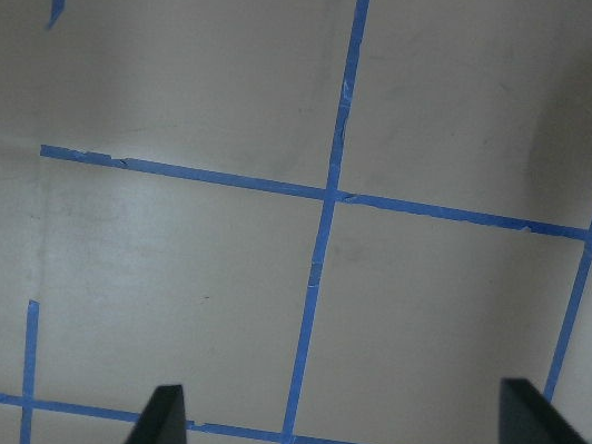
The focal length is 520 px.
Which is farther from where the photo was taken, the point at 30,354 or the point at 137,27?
the point at 30,354

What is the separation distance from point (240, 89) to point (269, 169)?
0.071 meters

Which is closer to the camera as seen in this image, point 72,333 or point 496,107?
point 496,107

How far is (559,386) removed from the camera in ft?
1.602

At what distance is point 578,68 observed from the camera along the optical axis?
1.391 feet

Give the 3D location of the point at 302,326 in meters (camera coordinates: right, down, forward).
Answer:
(0.006, 0.095, 0.474)

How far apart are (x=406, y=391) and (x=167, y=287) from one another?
0.241m

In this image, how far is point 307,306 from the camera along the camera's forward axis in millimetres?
469

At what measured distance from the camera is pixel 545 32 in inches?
16.44

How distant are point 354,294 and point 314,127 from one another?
0.153 m

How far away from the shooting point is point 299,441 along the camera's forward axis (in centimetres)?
49.9

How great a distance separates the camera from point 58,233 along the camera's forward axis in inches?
17.88

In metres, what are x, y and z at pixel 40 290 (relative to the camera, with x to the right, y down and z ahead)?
(-0.228, 0.062, 0.466)

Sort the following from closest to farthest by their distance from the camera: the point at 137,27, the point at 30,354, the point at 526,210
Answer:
the point at 137,27, the point at 526,210, the point at 30,354

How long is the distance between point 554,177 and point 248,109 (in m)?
0.269

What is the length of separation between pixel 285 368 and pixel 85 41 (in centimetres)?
33.2

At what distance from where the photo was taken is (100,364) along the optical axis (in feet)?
1.580

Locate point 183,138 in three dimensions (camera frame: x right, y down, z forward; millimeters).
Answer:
(-95, -70, 436)

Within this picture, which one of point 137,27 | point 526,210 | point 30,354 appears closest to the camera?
point 137,27

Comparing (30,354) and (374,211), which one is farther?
(30,354)

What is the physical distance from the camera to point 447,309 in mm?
471

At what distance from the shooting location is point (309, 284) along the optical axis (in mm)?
465

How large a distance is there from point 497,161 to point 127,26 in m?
0.329
